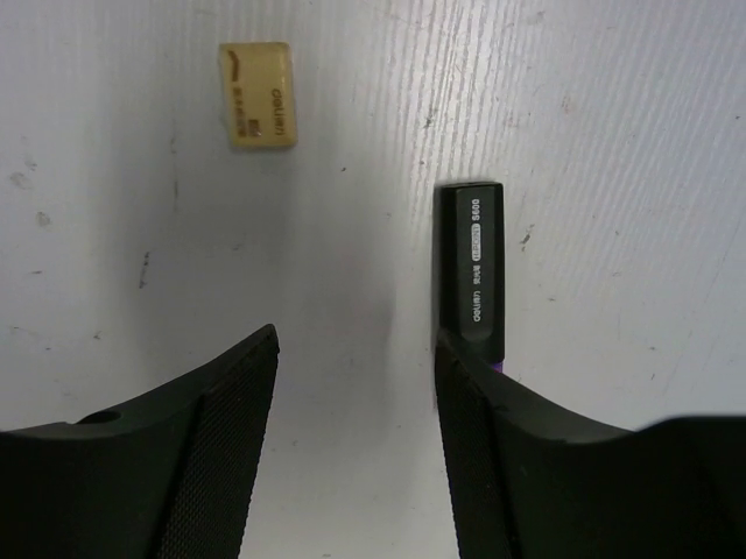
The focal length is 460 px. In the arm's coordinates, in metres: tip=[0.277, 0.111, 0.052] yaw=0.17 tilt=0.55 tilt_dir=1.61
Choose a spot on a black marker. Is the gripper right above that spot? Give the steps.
Black marker: at (470, 209)
Spot straight below the gripper: (350, 292)
Offset right in the image ≈ 0.044 m
Offset up in the image ≈ 0.037 m
Image right, in the arm's axes = (cos(yaw), sin(yaw)) = (cos(0.17), sin(0.17)) = (0.986, 0.169)
Image up, in the arm's axes = (-sin(yaw), cos(yaw)) = (-0.169, 0.986)
Move = offset right · image right + offset up · image up = 0.044 · (0.986, 0.169) + 0.037 · (-0.169, 0.986) = (0.037, 0.044) m
Target = tip + move = (0.277, 0.111) + (0.037, 0.044) = (0.314, 0.155) m
Length of the move = √(0.037² + 0.044²) = 0.057 m
Lined up (within 0.02 m)? 0.057 ≥ 0.02, so no
